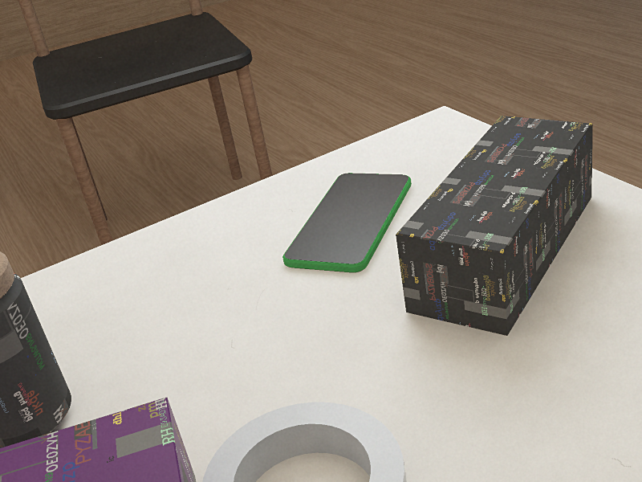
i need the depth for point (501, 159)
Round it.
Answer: 62 cm
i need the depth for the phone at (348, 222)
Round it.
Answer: 69 cm
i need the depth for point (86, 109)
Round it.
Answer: 162 cm
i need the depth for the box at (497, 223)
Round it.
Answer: 54 cm
